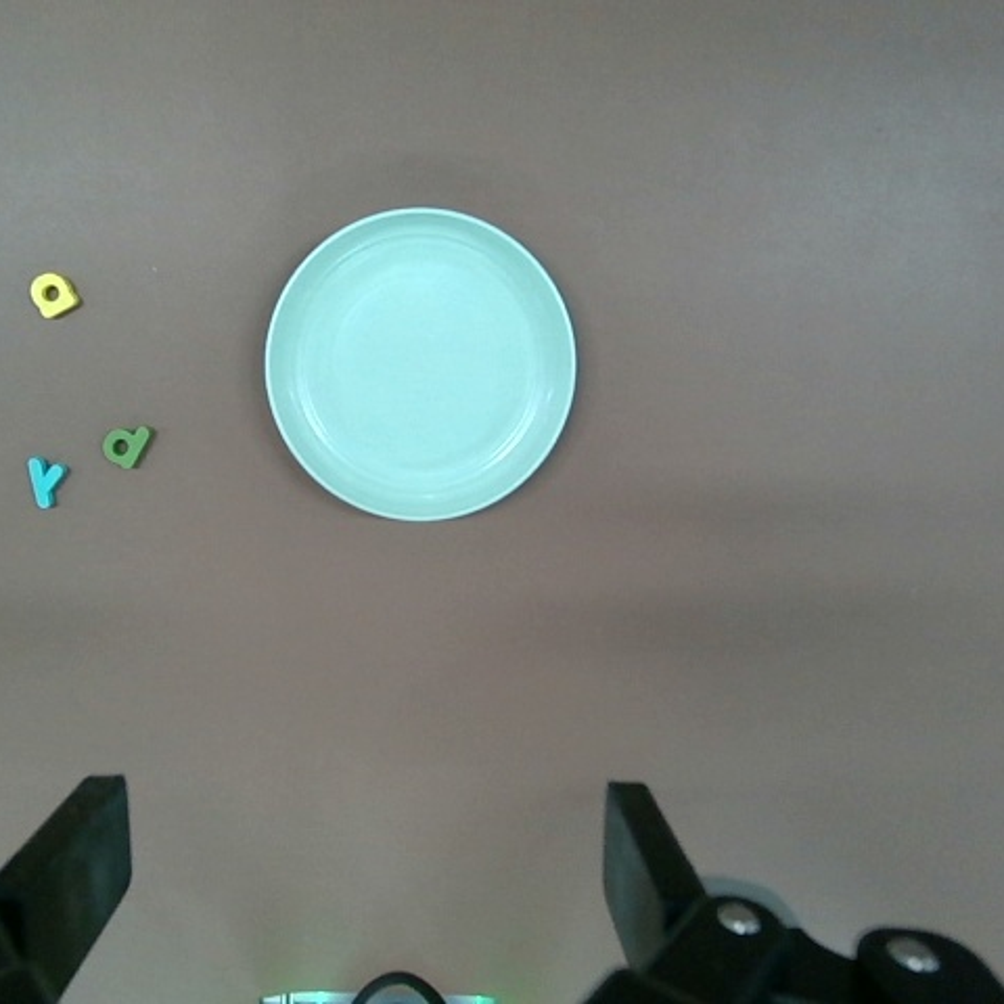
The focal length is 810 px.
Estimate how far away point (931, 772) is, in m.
0.623
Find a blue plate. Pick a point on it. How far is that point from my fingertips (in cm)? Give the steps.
Where the fingertips would meet: pixel (374, 800), depth ≈ 16.4 cm
Blue plate: pixel (419, 354), depth ≈ 53.6 cm
Ahead = object depth − fingertip depth = 53.6 − 16.4 = 37.2 cm
Right of the fingertips ≈ 0.5 cm
Down from the fingertips ≈ -15.9 cm
Total distance = √(ahead² + right² + down²) = √(37.2² + 0.5² + (-15.9)²) = 40.5 cm
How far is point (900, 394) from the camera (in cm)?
55.2
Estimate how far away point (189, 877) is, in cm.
63.6
